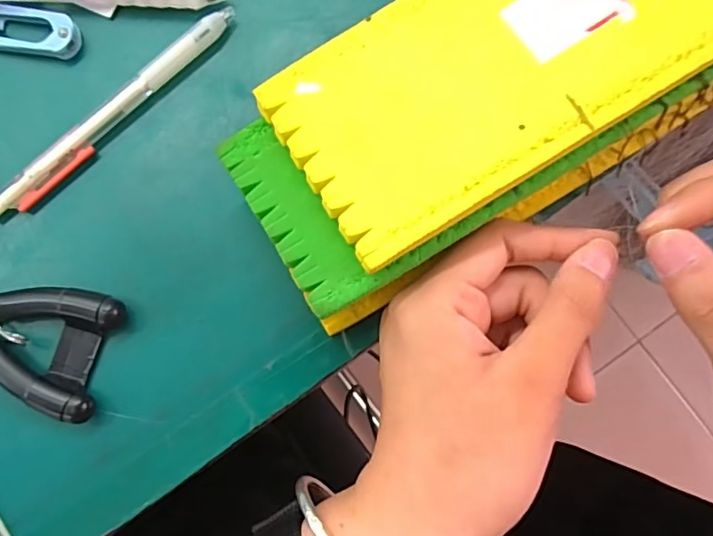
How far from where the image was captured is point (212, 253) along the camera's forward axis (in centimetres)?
23.6

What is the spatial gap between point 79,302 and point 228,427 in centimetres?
8.3

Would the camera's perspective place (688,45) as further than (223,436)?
No

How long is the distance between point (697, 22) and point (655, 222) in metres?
0.070

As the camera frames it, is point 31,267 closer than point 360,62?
No

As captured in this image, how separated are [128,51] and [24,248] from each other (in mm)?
104

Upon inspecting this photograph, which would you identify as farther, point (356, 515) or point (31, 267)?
point (31, 267)

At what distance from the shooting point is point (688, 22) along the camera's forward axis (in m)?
0.201

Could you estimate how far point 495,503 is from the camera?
189mm

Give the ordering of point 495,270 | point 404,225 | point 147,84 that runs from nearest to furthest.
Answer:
point 404,225 < point 495,270 < point 147,84

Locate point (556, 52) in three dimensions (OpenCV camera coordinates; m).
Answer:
(0.069, -0.076, 0.199)

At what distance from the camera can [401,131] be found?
0.637 feet

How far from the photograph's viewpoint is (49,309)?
215 millimetres

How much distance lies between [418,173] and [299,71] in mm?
59

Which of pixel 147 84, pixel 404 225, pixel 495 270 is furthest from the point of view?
pixel 147 84

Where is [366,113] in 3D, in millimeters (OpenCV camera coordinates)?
(3, -55, 195)

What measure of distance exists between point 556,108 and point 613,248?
0.057 metres

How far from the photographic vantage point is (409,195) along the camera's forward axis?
18.9cm

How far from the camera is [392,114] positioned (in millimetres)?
196

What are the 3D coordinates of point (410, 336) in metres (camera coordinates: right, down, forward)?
(0.019, 0.025, 0.199)

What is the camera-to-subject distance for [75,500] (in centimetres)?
21.6

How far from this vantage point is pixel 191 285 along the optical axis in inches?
9.22

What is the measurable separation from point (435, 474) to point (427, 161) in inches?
4.26
